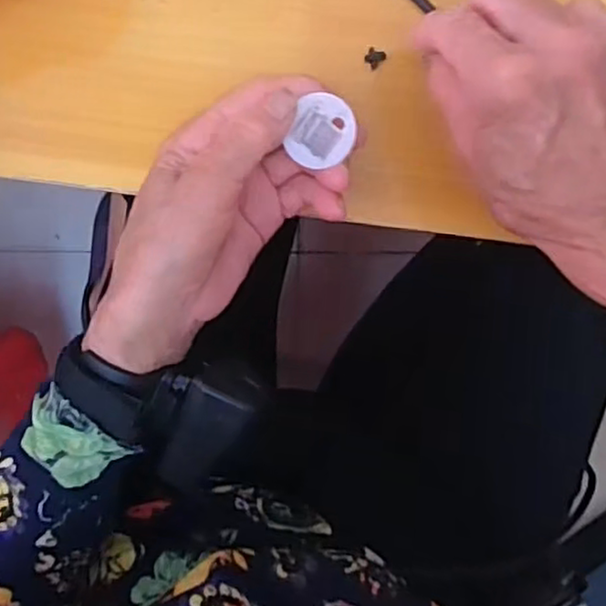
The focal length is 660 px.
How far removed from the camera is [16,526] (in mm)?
306

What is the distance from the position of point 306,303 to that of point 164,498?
447 mm

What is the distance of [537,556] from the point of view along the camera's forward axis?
0.446 m

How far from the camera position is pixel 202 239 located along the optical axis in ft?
0.895

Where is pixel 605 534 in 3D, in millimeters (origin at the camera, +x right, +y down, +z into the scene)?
(225, 172, 568)

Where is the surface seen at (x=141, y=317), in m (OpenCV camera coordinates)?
(-0.070, 0.006, 0.282)

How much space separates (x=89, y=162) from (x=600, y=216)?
26.0 cm

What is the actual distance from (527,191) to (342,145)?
0.078 metres

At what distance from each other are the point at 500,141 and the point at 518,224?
0.125 ft

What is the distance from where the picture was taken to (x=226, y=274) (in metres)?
0.308

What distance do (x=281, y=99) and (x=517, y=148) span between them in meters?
0.097

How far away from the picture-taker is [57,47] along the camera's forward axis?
323 millimetres

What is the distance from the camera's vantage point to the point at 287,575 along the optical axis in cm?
34.8

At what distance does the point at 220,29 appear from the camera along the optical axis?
13.06 inches

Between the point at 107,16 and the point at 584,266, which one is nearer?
the point at 584,266

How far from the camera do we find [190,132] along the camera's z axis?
290 millimetres

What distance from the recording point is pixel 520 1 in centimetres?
27.1

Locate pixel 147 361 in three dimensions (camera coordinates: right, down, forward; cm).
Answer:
(-7.1, 2.6, 29.8)

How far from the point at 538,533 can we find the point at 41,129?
0.384 m
